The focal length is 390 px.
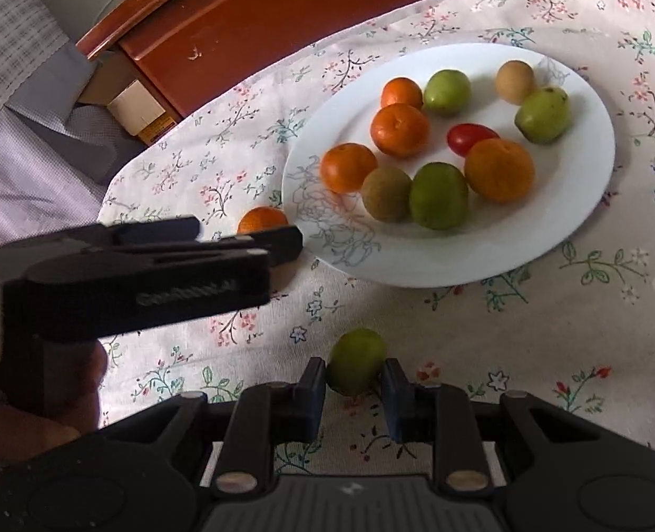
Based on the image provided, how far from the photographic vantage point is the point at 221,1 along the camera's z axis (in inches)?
12.07

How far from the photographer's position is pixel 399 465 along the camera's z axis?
14.8 centimetres

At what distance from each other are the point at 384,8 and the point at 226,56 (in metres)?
0.169

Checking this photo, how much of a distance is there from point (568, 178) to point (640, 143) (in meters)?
0.064

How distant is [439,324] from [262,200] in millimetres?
158

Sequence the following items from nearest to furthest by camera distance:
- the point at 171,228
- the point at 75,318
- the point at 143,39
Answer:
1. the point at 75,318
2. the point at 171,228
3. the point at 143,39

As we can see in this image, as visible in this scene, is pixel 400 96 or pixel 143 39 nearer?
pixel 400 96

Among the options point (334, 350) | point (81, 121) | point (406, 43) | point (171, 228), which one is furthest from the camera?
point (81, 121)

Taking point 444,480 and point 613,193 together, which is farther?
point 613,193

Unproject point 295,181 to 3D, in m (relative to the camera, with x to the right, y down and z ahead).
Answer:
(-0.021, -0.055, 0.252)

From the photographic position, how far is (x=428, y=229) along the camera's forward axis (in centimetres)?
19.5

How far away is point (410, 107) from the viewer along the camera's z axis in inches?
8.47

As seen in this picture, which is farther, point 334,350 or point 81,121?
point 81,121

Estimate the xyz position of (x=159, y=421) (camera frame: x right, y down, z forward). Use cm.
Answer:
(-3.9, 3.5, 7.9)

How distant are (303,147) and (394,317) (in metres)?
0.145

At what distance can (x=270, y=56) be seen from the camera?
1.202 ft

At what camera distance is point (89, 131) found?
50.1 cm

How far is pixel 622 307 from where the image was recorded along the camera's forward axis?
0.135 metres

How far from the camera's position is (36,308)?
93 mm

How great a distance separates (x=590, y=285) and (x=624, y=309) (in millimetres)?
20

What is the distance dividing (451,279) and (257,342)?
112 millimetres

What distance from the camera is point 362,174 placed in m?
0.217

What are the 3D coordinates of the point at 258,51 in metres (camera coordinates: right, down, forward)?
(-0.073, -0.221, 0.360)
